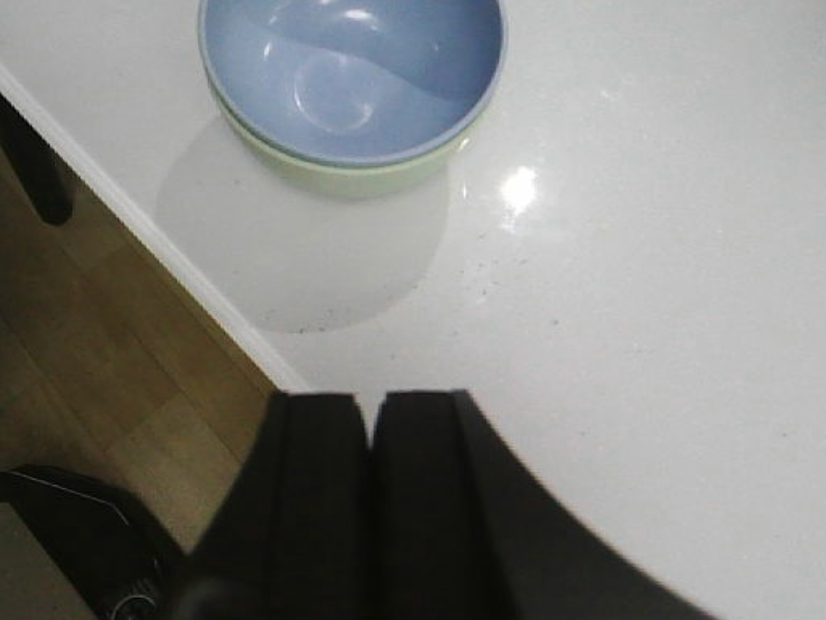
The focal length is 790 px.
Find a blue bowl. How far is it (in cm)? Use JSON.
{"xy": [351, 21], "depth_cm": 40.7}
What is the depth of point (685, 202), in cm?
39.8
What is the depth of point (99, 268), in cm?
118.1
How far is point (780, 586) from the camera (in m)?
0.318
